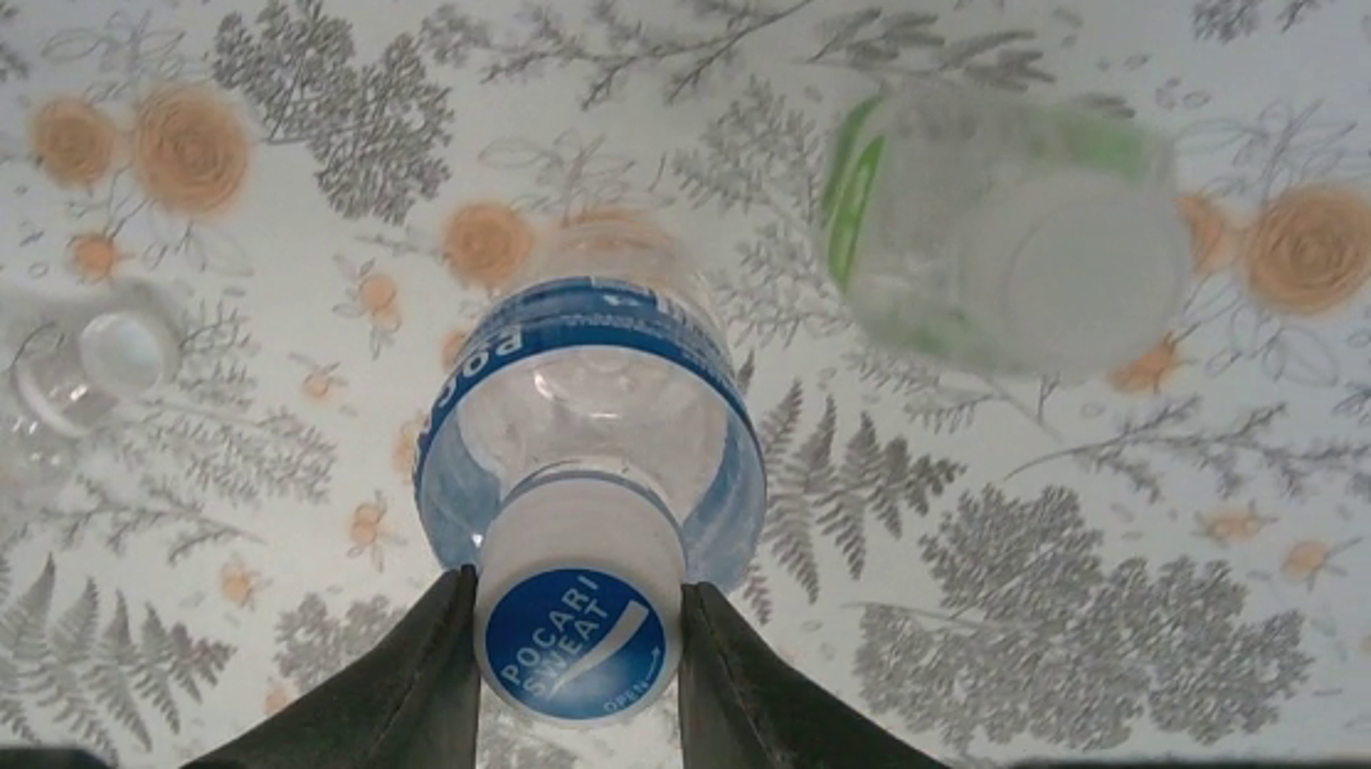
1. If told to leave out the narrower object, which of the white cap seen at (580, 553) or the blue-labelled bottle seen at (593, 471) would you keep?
the blue-labelled bottle
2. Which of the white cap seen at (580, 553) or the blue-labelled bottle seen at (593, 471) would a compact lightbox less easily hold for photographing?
the blue-labelled bottle
